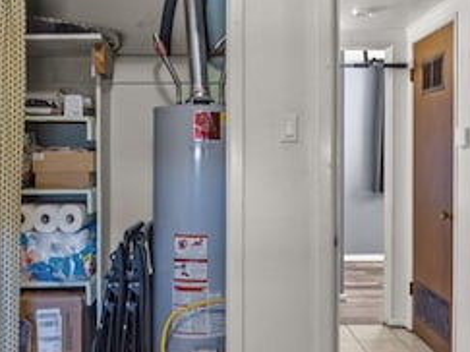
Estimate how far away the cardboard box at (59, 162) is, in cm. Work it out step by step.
Opposite edges: (32, 160), (95, 160)
Real span ≈ 30.2 cm
Span in pixels = 95 − 32 = 63 px
Focal length ≈ 550 px
Distance from the camera = focal length × real span ÷ span in pixels = 550 × 30.2 ÷ 63 = 263.7 cm
